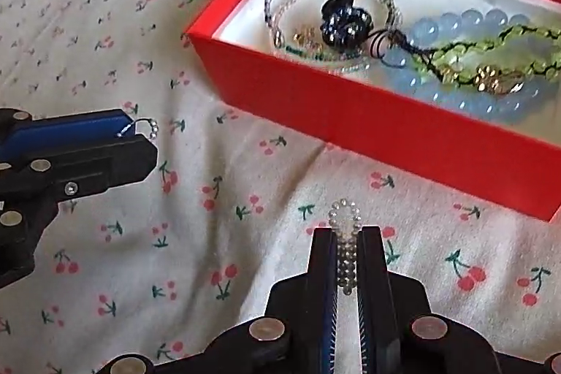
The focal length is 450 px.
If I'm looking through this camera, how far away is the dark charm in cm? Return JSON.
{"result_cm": 19.6}
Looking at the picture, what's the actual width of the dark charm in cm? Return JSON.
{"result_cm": 2.5}
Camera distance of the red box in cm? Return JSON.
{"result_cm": 16.1}
